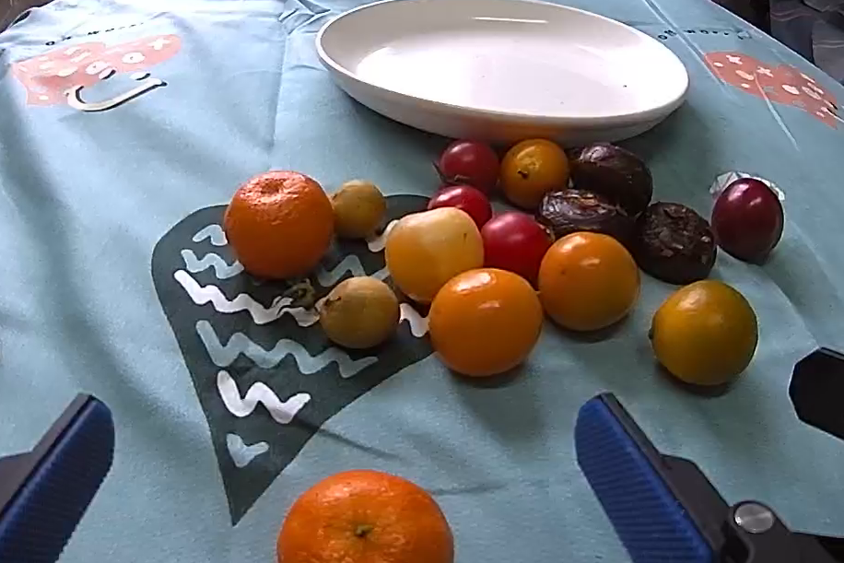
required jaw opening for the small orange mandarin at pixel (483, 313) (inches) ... 1.5
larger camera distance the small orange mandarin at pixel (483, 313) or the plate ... plate
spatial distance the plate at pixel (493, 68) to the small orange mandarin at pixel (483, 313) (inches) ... 10.2
